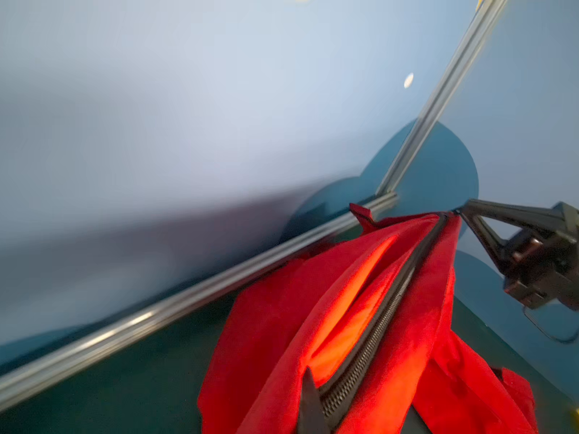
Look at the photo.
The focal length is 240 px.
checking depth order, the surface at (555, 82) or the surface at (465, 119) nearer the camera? The surface at (555, 82)
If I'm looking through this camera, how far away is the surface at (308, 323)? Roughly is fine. About 104 mm
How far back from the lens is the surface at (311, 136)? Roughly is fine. About 424 mm
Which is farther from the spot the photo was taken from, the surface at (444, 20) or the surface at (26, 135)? The surface at (444, 20)
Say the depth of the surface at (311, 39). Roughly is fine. About 310 mm
